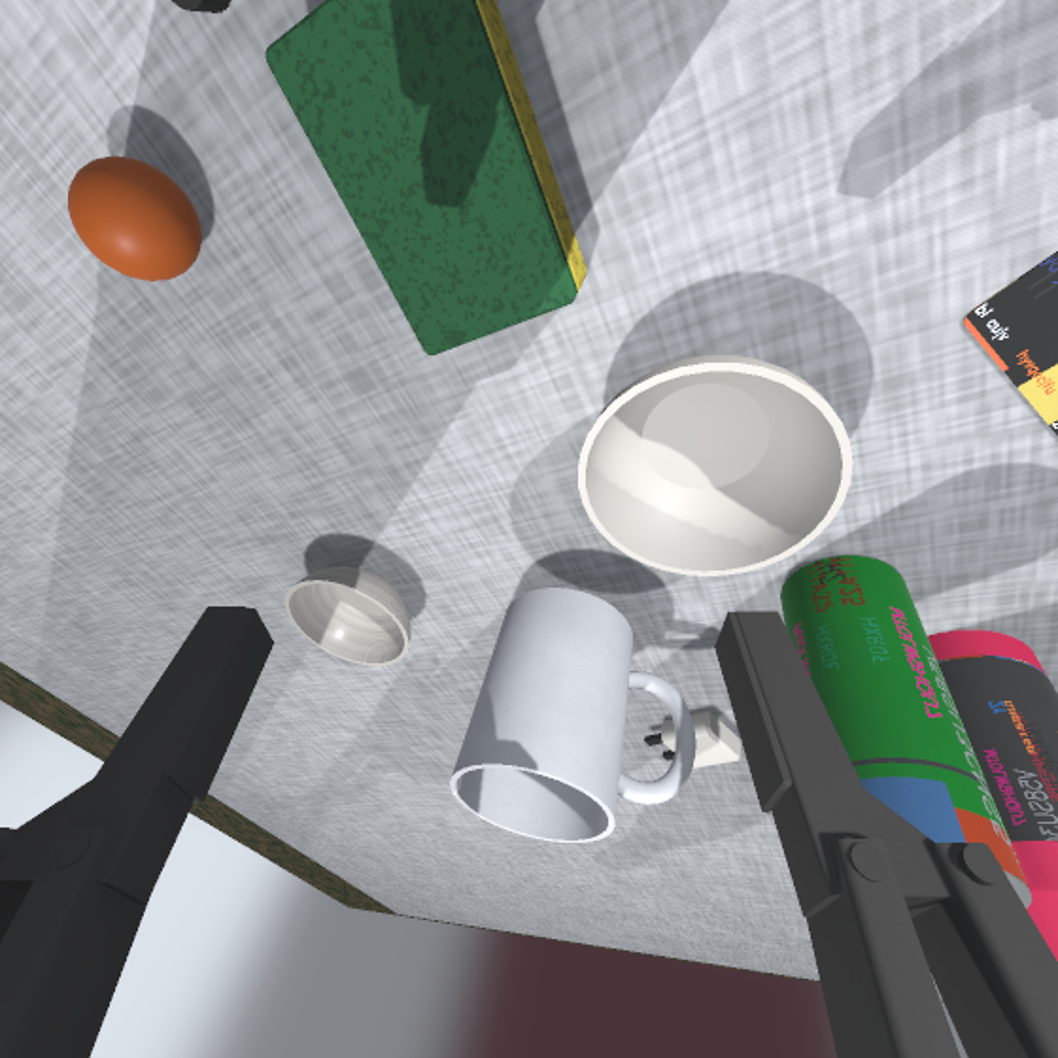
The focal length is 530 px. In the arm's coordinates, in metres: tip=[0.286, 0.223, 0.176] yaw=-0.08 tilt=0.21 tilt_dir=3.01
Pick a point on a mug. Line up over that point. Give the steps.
Mug: pixel (562, 722)
Spot straight below the gripper: (585, 356)
Offset right in the image ≈ 0.010 m (measured parallel to the ground, though from here the point appears left of the landing spot)
Offset up in the image ≈ -0.140 m
Image right, in the arm's axes = (cos(yaw), sin(yaw)) = (cos(-0.08), sin(-0.08)) = (0.997, -0.080)
Image up, in the arm's axes = (-sin(yaw), cos(yaw)) = (0.080, 0.997)
Move = offset right × image right + offset up × image up = 0.010 × (0.997, -0.080) + (-0.140) × (0.080, 0.997) = (-0.001, -0.140) m
Goal = tip + move = (0.286, 0.223) + (-0.001, -0.140) = (0.285, 0.083) m
Length of the move = √((-0.001)² + (-0.140)²) = 0.140 m
Already lined up (within 0.02 m)? 0.140 ≥ 0.02, so no
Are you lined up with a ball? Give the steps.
Ball: pixel (135, 218)
Spot straight below the gripper: (585, 356)
Offset right in the image ≈ -0.153 m
Offset up in the image ≈ 0.049 m
Image right, in the arm's axes = (cos(yaw), sin(yaw)) = (cos(-0.08), sin(-0.08)) = (0.997, -0.080)
Image up, in the arm's axes = (-sin(yaw), cos(yaw)) = (0.080, 0.997)
Move = offset right × image right + offset up × image up = -0.153 × (0.997, -0.080) + 0.049 × (0.080, 0.997) = (-0.149, 0.061) m
Goal = tip + move = (0.286, 0.223) + (-0.149, 0.061) = (0.137, 0.284) m
Length of the move = √((-0.149)² + 0.061²) = 0.161 m
Lined up (within 0.02 m)? 0.161 ≥ 0.02, so no
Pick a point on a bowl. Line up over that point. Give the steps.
Bowl: pixel (715, 465)
Spot straight below the gripper: (585, 356)
Offset right in the image ≈ 0.059 m
Offset up in the image ≈ -0.041 m
Image right, in the arm's axes = (cos(yaw), sin(yaw)) = (cos(-0.08), sin(-0.08)) = (0.997, -0.080)
Image up, in the arm's axes = (-sin(yaw), cos(yaw)) = (0.080, 0.997)
Move = offset right × image right + offset up × image up = 0.059 × (0.997, -0.080) + (-0.041) × (0.080, 0.997) = (0.056, -0.046) m
Goal = tip + move = (0.286, 0.223) + (0.056, -0.046) = (0.342, 0.177) m
Length of the move = √(0.056² + (-0.046)²) = 0.072 m
Already lined up (within 0.02 m)? 0.072 ≥ 0.02, so no
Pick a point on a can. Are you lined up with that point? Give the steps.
Can: pixel (892, 701)
Spot straight below the gripper: (585, 356)
Offset right in the image ≈ 0.126 m
Offset up in the image ≈ -0.080 m
Image right, in the arm's axes = (cos(yaw), sin(yaw)) = (cos(-0.08), sin(-0.08)) = (0.997, -0.080)
Image up, in the arm's axes = (-sin(yaw), cos(yaw)) = (0.080, 0.997)
Move = offset right × image right + offset up × image up = 0.126 × (0.997, -0.080) + (-0.080) × (0.080, 0.997) = (0.119, -0.090) m
Goal = tip + move = (0.286, 0.223) + (0.119, -0.090) = (0.405, 0.133) m
Length of the move = √(0.119² + (-0.090)²) = 0.149 m
Lined up (within 0.02 m)? 0.149 ≥ 0.02, so no
